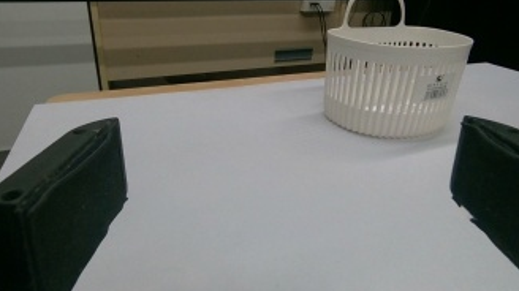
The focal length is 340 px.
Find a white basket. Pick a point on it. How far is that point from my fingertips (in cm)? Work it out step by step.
Where the fingertips would meet: at (279, 132), depth ≈ 11.4 cm
White basket: at (394, 81), depth ≈ 33.9 cm
Forward = object depth - fingertip depth = 33.9 - 11.4 = 22.5 cm
Right of the fingertips ≈ 13.3 cm
Down from the fingertips ≈ -3.5 cm
Distance = √(forward² + right² + down²) = √(22.5² + 13.3² + (-3.5)²) = 26.4 cm
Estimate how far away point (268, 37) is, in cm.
164.3
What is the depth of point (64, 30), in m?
1.282
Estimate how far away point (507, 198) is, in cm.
7.6
